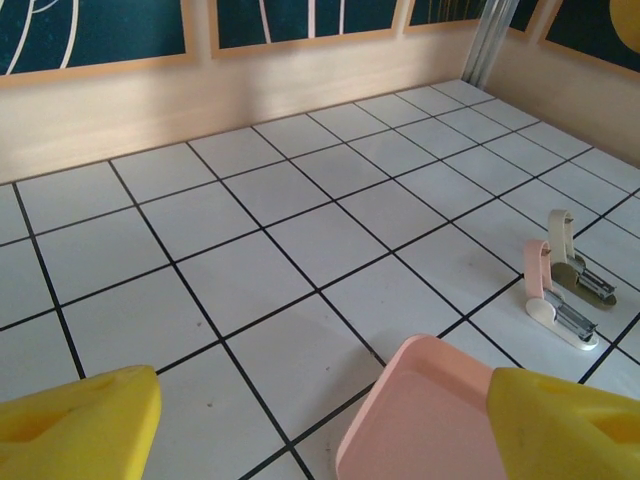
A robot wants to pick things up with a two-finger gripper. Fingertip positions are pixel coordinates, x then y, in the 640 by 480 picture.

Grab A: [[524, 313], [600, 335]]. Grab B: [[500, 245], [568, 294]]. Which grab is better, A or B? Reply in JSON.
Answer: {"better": "B", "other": "finger_hits_object"}

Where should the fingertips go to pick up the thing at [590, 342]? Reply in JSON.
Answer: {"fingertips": [[536, 325], [568, 288]]}

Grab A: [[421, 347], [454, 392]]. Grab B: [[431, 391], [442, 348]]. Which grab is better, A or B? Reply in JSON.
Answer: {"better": "B", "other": "slips"}

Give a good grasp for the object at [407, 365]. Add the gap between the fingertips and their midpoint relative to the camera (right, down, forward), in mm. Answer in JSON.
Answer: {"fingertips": [[371, 359], [397, 406]], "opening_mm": 40, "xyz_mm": [50, 107, 301]}

